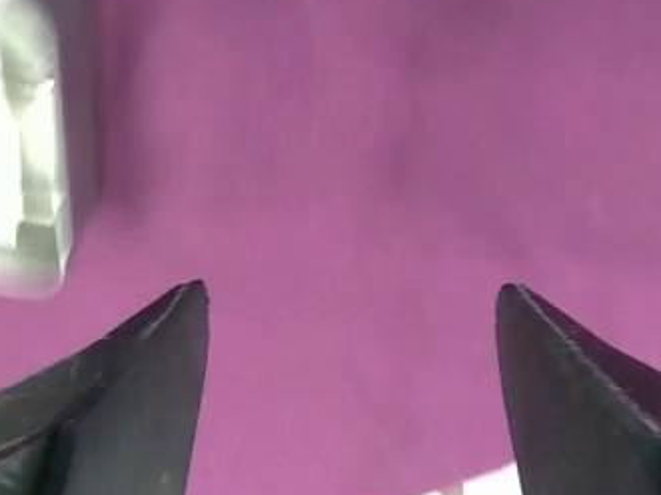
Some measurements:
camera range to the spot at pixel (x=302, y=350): 10.6 inches
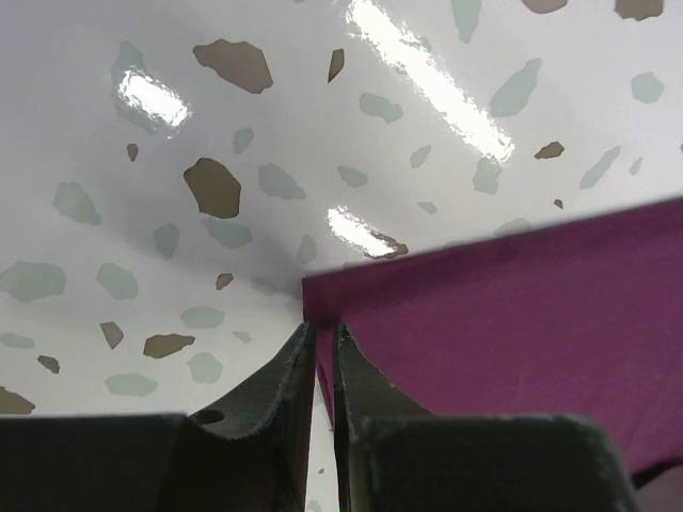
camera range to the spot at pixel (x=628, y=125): 5.6 inches
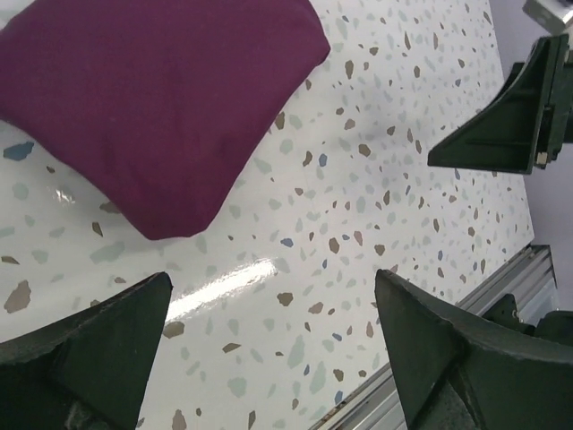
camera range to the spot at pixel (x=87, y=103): 8.9 inches
